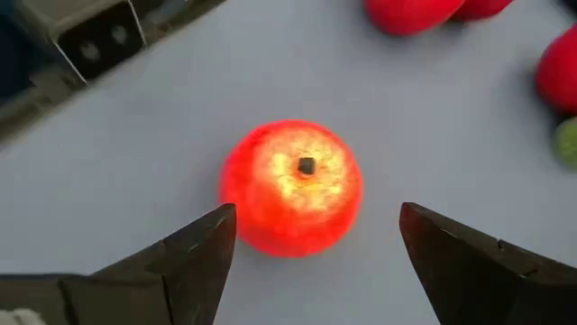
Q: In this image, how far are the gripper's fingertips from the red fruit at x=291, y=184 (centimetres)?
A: 2.0 cm
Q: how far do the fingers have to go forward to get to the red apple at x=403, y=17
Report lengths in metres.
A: 0.143 m
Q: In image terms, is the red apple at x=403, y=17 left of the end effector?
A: no
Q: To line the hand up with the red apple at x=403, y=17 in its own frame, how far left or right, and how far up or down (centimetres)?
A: 7.3 cm to the right / 8.1 cm up
